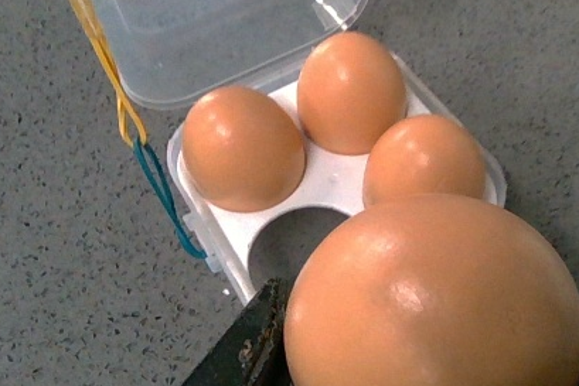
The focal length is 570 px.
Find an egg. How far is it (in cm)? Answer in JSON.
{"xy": [350, 92], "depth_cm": 19.9}
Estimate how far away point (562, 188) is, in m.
0.239
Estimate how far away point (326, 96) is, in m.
0.201
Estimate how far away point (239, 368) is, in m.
0.074
